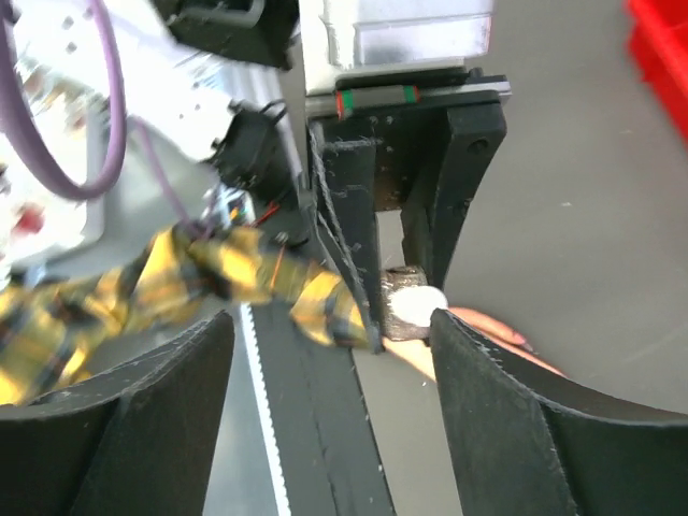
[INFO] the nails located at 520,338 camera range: 434 mm
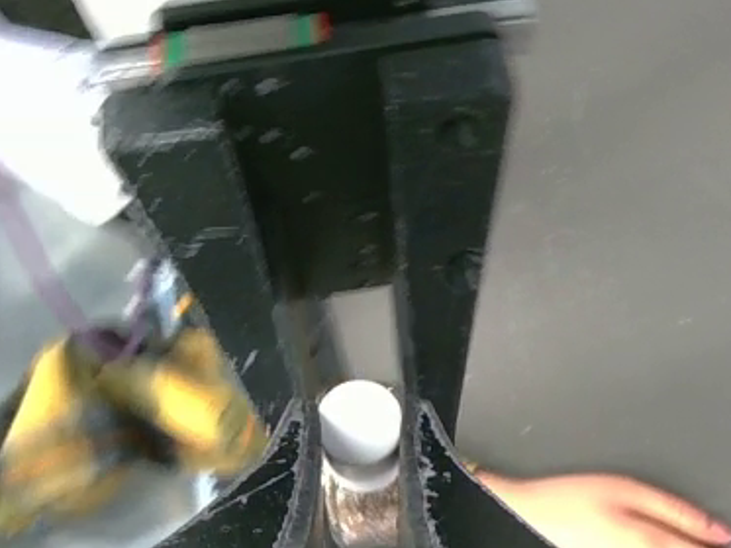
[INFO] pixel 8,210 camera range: 723 mm
